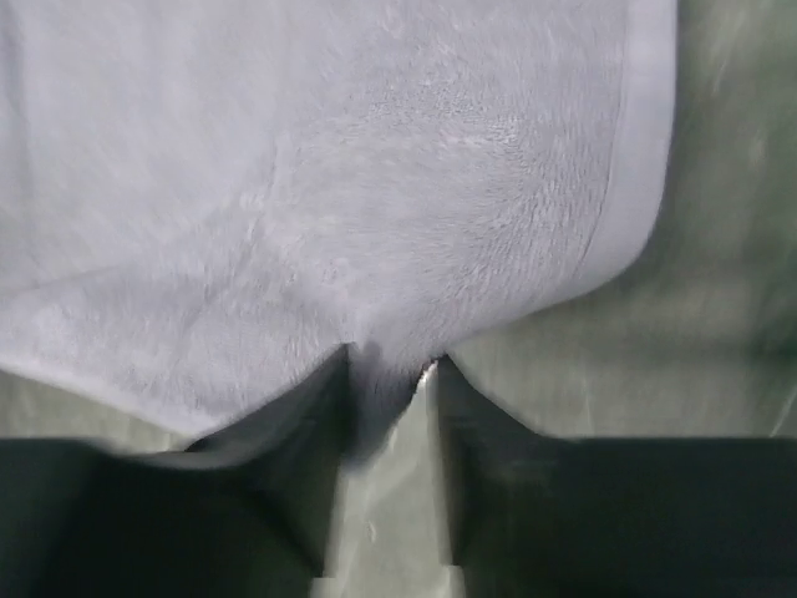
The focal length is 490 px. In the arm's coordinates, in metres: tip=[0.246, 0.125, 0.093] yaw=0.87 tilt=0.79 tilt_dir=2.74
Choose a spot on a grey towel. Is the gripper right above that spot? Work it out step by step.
Grey towel: pixel (247, 186)
Spot straight below the gripper: (390, 357)
Gap right in the picture ≈ -0.089 m
Gap up in the picture ≈ 0.059 m
Picture right, in the arm's axes = (cos(yaw), sin(yaw)) = (cos(0.87), sin(0.87)) = (0.645, 0.764)
Picture up, in the arm's axes = (-sin(yaw), cos(yaw)) = (-0.764, 0.645)
Move = gap right × picture right + gap up × picture up = -0.089 × (0.645, 0.764) + 0.059 × (-0.764, 0.645) = (-0.102, -0.030) m
New position = tip + move = (0.246, 0.125) + (-0.102, -0.030) = (0.144, 0.095) m
Distance to move = √((-0.102)² + (-0.030)²) = 0.106 m
Lined up (within 0.02 m)? 0.106 ≥ 0.02, so no
